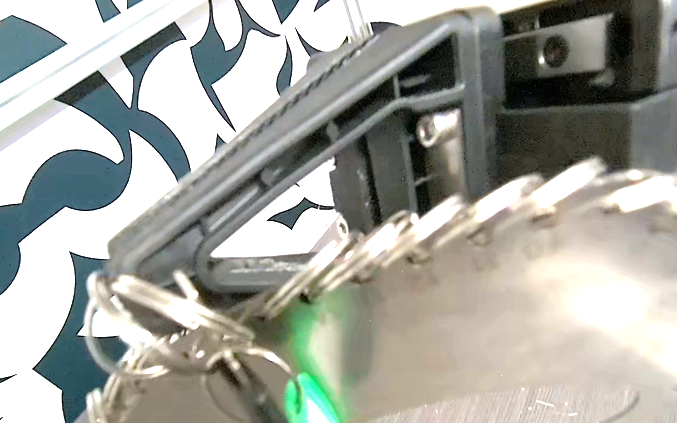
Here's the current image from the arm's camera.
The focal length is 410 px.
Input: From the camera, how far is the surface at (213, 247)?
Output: 7.9 centimetres
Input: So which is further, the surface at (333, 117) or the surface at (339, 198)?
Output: the surface at (339, 198)
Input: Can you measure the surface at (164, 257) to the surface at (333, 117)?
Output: 4.0 centimetres
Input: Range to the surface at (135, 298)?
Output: 7.2 centimetres
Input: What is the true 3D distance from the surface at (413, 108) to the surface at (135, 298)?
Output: 6.3 centimetres
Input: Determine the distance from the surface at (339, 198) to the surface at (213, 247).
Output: 4.7 centimetres
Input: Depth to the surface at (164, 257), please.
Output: 7.5 centimetres
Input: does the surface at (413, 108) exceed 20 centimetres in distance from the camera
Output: no
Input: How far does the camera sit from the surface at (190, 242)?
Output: 7.7 centimetres
